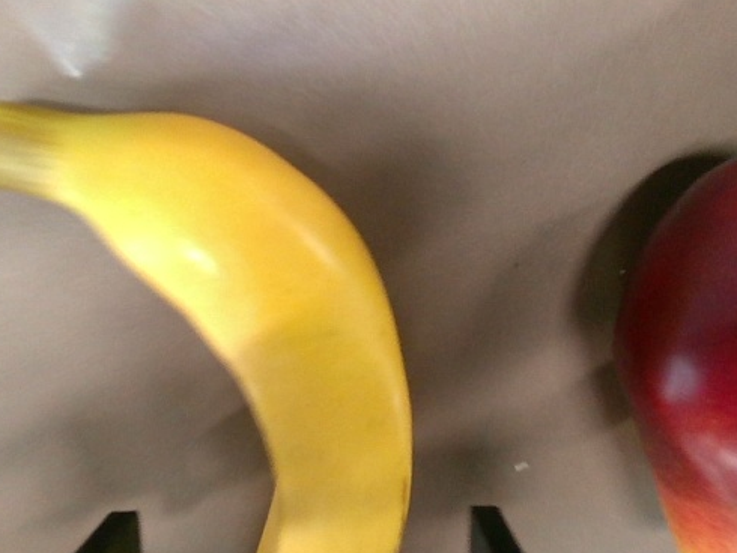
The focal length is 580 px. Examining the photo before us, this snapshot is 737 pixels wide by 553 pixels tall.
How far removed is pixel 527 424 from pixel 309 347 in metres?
0.09

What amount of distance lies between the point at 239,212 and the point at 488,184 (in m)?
0.07

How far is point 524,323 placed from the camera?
160 millimetres

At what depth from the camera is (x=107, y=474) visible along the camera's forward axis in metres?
0.16

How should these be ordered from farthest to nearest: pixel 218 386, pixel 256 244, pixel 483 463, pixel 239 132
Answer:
pixel 483 463
pixel 218 386
pixel 239 132
pixel 256 244

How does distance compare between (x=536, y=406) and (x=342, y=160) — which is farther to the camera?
(x=536, y=406)

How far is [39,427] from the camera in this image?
15.0cm

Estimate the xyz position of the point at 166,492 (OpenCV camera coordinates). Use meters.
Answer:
(-0.058, 0.062, 0.163)

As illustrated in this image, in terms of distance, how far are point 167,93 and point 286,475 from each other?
0.09m

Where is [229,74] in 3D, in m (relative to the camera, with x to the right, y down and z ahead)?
(-0.030, -0.044, 0.127)

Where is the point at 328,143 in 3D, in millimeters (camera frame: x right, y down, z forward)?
(-9, -31, 136)

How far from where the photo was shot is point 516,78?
0.448 ft

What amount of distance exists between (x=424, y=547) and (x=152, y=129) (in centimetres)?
14.9

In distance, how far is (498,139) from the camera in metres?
0.14

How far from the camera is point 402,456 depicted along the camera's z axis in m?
0.13

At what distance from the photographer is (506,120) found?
0.14 meters

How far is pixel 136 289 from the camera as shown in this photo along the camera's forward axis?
0.14 meters

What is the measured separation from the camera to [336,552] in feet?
0.43

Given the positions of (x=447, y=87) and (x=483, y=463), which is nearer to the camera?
(x=447, y=87)

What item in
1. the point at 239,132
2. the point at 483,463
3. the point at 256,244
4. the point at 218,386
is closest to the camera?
the point at 256,244

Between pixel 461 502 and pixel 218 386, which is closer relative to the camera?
pixel 218 386

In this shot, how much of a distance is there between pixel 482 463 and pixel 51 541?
130 mm

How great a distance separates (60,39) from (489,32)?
0.09 m
